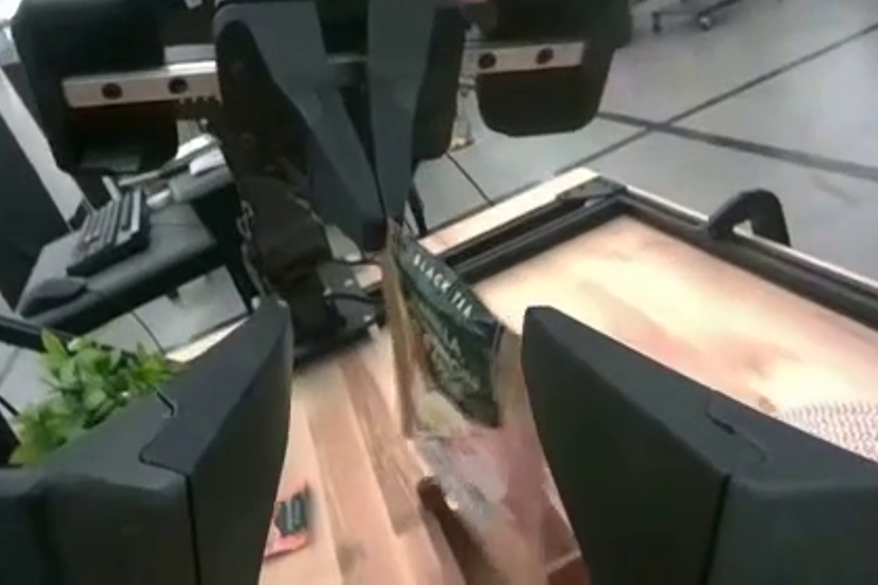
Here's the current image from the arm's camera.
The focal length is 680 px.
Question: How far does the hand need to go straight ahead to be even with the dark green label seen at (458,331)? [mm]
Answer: 18 mm.

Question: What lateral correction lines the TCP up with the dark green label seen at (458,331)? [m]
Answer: 0.011 m right.

